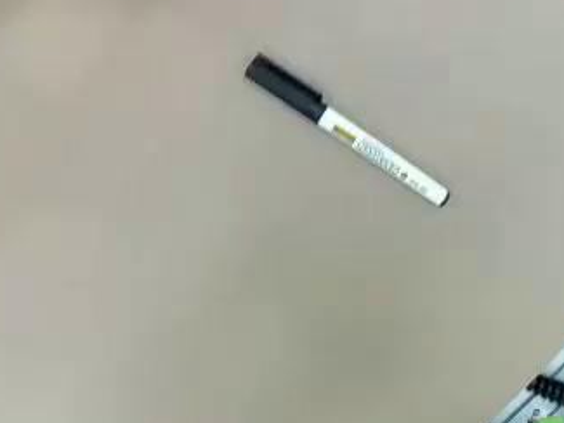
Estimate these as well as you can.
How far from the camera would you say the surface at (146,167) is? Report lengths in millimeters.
It's about 378 millimeters away.
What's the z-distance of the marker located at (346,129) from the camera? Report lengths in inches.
Somewhere near 14.2 inches.
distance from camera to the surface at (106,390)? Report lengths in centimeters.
That's 40.7 centimeters.
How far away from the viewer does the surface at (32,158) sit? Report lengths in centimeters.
The camera is 38.2 centimeters from the surface at (32,158).
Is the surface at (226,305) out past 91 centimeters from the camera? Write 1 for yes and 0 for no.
0
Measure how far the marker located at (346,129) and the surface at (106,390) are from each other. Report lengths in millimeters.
My estimate is 237 millimeters.
